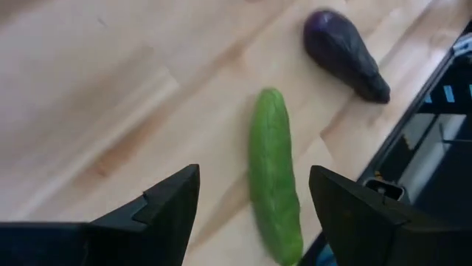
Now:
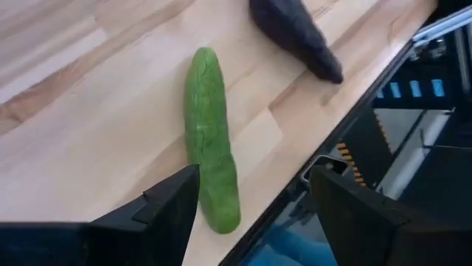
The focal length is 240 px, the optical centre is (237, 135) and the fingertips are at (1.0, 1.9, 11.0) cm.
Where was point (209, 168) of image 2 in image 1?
[277, 208]
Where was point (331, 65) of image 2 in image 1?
[382, 89]
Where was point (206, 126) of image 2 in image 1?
[276, 169]
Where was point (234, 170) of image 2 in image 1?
[298, 208]
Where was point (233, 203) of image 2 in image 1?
[298, 238]
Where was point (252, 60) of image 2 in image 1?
[306, 91]
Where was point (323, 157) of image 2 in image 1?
[374, 180]
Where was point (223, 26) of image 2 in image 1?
[281, 61]
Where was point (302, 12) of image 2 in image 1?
[357, 44]
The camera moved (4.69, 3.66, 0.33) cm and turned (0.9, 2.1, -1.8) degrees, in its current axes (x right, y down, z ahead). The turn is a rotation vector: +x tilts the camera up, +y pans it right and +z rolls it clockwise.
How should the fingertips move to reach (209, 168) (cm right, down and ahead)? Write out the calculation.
In image 1: (277, 208)
Lens distortion: small
Without the rotation = (277, 208) rotated by (-0.9, -2.1, 1.8) degrees = (266, 213)
Parallax in x = 266 − 209 = 57 px
Pixels from centre = 266 − 237 = 29 px
Depth = (focal length × move right − pixels from centre × move ahead) ÷ parallax = (240 × 4.69 − 29 × 0.33) ÷ 57 = (1125.6 − 9.57) ÷ 57 = 1116.03 ÷ 57 = 19.6 cm
Right of the camera = (x − centre x) × depth ÷ focal length = (209 − 237) × 19.6 ÷ 240 = -2.3 cm
Down from the camera = (y − centre y) × depth ÷ focal length = (168 − 135) × 19.6 ÷ 240 = 2.7 cm
From the fingertips = (right, down, depth) − fingertips = (-2.3, 2.7, 19.6) − (1.0, 1.9, 11.0) = (-3.3, 0.8, 8.6) cm
Between the fingers? no
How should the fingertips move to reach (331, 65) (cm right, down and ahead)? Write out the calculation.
In image 1: (382, 89)
Lens distortion: small
Without the rotation = (382, 89) rotated by (-0.9, -2.1, 1.8) degrees = (371, 98)
Parallax in x = 371 − 331 = 40 px
Pixels from centre = 371 − 237 = 134 px
Depth = (focal length × move right − pixels from centre × move ahead) ÷ parallax = (240 × 4.69 − 134 × 0.33) ÷ 40 = (1125.6 − 44.22) ÷ 40 = 1081.38 ÷ 40 = 27.0 cm
Right of the camera = (x − centre x) × depth ÷ focal length = (331 − 237) × 27.0 ÷ 240 = 10.6 cm
Down from the camera = (y − centre y) × depth ÷ focal length = (65 − 135) × 27.0 ÷ 240 = -7.9 cm
From the fingertips = (right, down, depth) − fingertips = (10.6, -7.9, 27.0) − (1.0, 1.9, 11.0) = (9.6, -9.8, 16.0) cm
Between the fingers? no
